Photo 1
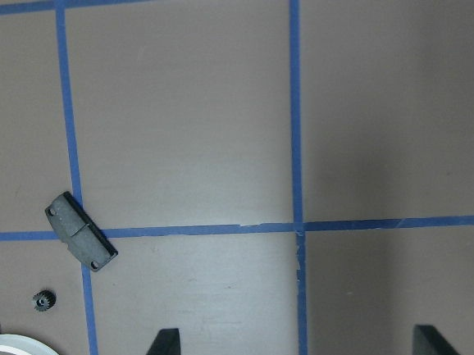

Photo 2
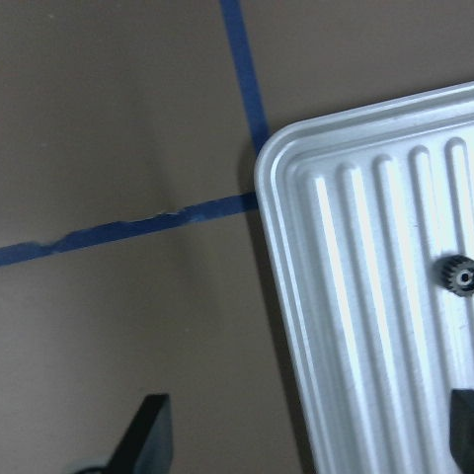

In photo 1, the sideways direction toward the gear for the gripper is left.
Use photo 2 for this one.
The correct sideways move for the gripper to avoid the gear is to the left.
